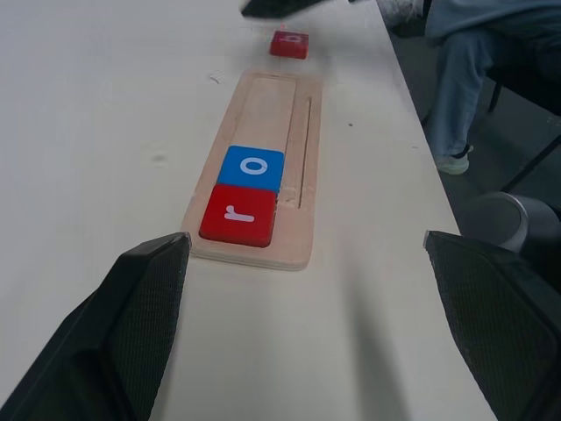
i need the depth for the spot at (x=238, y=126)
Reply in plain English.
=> 19.3 cm from the camera.
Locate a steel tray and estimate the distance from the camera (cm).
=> No steel tray in view, so I can't say.
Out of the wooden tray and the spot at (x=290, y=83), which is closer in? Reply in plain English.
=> The closer one is the wooden tray.
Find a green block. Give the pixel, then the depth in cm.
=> I don't see a green block.
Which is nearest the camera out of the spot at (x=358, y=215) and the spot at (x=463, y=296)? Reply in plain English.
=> Pretty sure it's the spot at (x=463, y=296).
